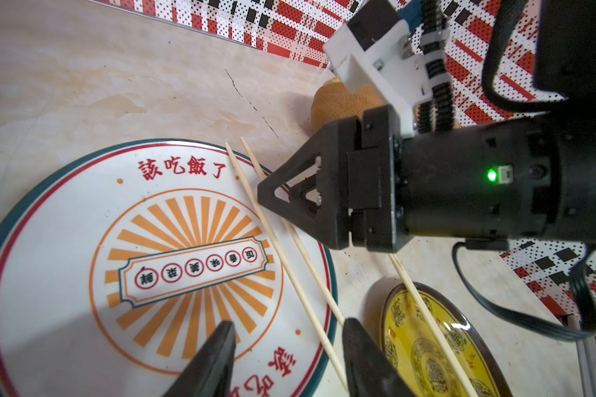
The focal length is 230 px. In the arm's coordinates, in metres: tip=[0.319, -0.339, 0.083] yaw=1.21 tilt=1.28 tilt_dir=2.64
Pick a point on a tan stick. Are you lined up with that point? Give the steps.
Tan stick: pixel (316, 326)
Where the gripper would land if it went straight down: (240, 365)
Gap right in the picture ≈ 0.046 m
Gap up in the picture ≈ 0.023 m
Picture right, in the arm's axes = (cos(yaw), sin(yaw)) = (cos(1.21), sin(1.21)) = (0.353, 0.936)
Picture up, in the arm's axes = (-sin(yaw), cos(yaw)) = (-0.936, 0.353)
Move = gap right × picture right + gap up × picture up = 0.046 × (0.353, 0.936) + 0.023 × (-0.936, 0.353) = (-0.005, 0.051) m
Goal = tip + move = (0.319, -0.339) + (-0.005, 0.051) = (0.314, -0.288) m
Distance to move = √((-0.005)² + 0.051²) = 0.051 m
Lined up (within 0.02 m)? 0.051 ≥ 0.02, so no
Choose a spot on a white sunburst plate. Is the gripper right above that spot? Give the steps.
White sunburst plate: pixel (131, 253)
Where the gripper would land if it went straight down: (240, 365)
Gap right in the picture ≈ -0.080 m
Gap up in the picture ≈ 0.049 m
Picture right, in the arm's axes = (cos(yaw), sin(yaw)) = (cos(1.21), sin(1.21)) = (0.353, 0.936)
Picture up, in the arm's axes = (-sin(yaw), cos(yaw)) = (-0.936, 0.353)
Move = gap right × picture right + gap up × picture up = -0.080 × (0.353, 0.936) + 0.049 × (-0.936, 0.353) = (-0.074, -0.058) m
Goal = tip + move = (0.319, -0.339) + (-0.074, -0.058) = (0.245, -0.397) m
Distance to move = √((-0.074)² + (-0.058)²) = 0.094 m
Lined up (within 0.02 m)? 0.094 ≥ 0.02, so no
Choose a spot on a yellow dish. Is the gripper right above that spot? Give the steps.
Yellow dish: pixel (407, 341)
Where the gripper would land if it went straight down: (240, 365)
Gap right in the picture ≈ 0.155 m
Gap up in the picture ≈ 0.031 m
Picture right, in the arm's axes = (cos(yaw), sin(yaw)) = (cos(1.21), sin(1.21)) = (0.353, 0.936)
Picture up, in the arm's axes = (-sin(yaw), cos(yaw)) = (-0.936, 0.353)
Move = gap right × picture right + gap up × picture up = 0.155 × (0.353, 0.936) + 0.031 × (-0.936, 0.353) = (0.026, 0.156) m
Goal = tip + move = (0.319, -0.339) + (0.026, 0.156) = (0.345, -0.183) m
Distance to move = √(0.026² + 0.156²) = 0.158 m
Lined up (within 0.02 m)? 0.158 ≥ 0.02, so no
